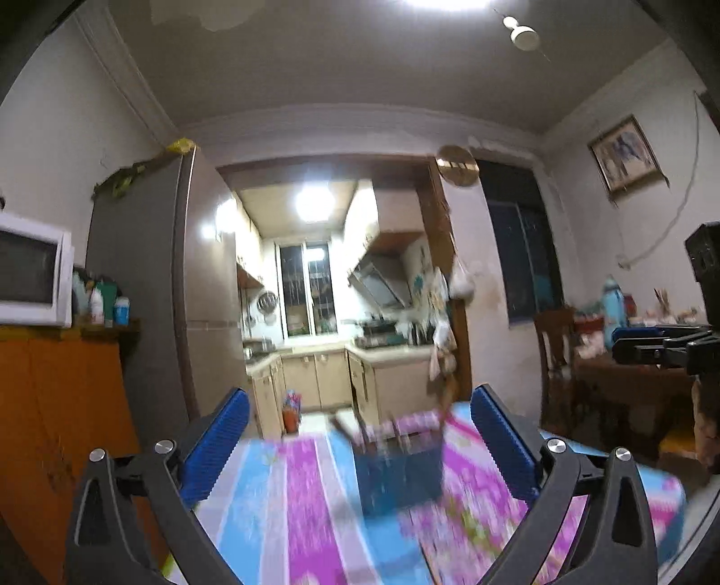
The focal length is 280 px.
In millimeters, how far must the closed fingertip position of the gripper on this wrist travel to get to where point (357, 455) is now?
297

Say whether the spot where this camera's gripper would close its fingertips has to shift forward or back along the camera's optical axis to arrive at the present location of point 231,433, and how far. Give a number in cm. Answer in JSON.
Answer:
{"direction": "back", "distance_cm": 3.6}

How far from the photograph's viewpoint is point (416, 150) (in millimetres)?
1704

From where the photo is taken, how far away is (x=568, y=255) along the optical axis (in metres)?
1.934

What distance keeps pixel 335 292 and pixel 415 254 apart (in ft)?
5.805

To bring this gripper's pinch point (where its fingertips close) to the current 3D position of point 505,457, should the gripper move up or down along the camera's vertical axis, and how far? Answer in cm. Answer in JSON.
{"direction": "down", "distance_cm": 1.9}

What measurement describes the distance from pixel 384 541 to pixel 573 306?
248.2cm

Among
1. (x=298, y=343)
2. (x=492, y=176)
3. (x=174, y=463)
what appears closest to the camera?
(x=174, y=463)

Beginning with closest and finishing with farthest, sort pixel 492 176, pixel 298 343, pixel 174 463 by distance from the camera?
pixel 174 463, pixel 492 176, pixel 298 343

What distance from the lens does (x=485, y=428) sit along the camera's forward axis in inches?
3.79

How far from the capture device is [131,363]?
2.427 feet

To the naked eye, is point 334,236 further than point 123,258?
Yes

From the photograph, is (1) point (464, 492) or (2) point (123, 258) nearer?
(1) point (464, 492)

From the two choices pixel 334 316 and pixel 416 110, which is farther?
pixel 334 316

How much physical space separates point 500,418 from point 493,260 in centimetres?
188.9

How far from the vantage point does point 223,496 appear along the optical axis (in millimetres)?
414

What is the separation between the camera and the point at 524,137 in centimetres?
185.9

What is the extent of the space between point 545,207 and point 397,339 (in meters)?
1.867

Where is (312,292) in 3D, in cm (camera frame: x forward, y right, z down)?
(382.5, -65.1, -19.2)

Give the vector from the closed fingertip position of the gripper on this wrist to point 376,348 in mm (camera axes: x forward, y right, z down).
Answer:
(2253, 152, 324)

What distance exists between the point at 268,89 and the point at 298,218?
186.3 centimetres

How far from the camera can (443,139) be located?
69.06 inches

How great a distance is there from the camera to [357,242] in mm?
2697

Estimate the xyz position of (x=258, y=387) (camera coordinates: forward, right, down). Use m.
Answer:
(1.791, -0.699, 0.562)

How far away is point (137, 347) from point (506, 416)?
3.532 feet

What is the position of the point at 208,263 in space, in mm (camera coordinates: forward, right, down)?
(987, -601, -174)

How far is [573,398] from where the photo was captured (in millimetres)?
1338
